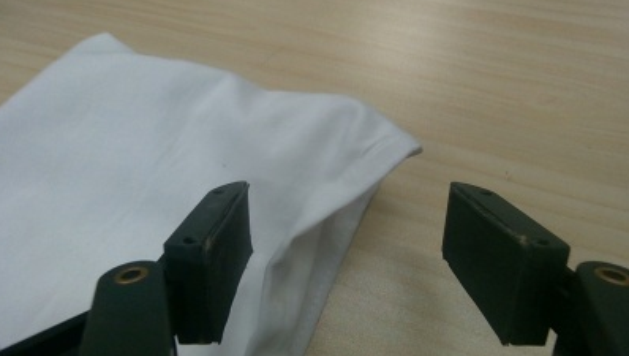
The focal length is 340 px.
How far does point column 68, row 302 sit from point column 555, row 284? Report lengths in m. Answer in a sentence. It's about 0.113 m.
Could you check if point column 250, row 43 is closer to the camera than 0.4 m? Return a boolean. true
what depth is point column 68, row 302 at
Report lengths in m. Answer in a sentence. Its depth is about 0.088 m.
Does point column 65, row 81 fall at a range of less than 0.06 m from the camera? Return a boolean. false
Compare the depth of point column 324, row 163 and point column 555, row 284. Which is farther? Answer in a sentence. Point column 324, row 163 lies farther out.
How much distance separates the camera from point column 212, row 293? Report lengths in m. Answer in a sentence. The camera is 0.066 m from point column 212, row 293.
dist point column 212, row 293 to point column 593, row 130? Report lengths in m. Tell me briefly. Around 0.172 m.
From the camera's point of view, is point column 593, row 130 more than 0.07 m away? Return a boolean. true
